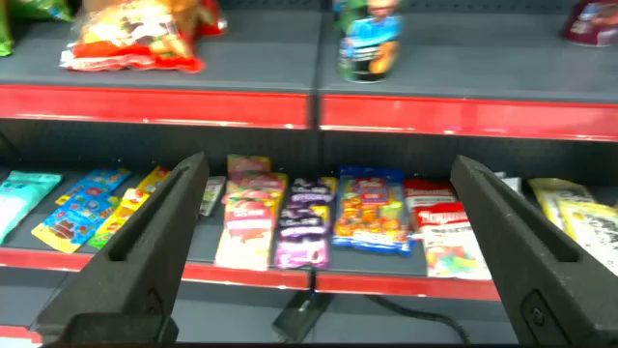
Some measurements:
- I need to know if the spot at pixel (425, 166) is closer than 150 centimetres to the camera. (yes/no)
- Yes
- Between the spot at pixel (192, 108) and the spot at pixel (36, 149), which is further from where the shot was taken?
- The spot at pixel (36, 149)
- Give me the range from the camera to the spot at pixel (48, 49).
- 46.6 centimetres
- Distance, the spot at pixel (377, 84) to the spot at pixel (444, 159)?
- 50.4 centimetres
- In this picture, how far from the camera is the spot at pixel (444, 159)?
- 79.7 centimetres
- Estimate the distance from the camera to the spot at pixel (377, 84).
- 37.0 centimetres
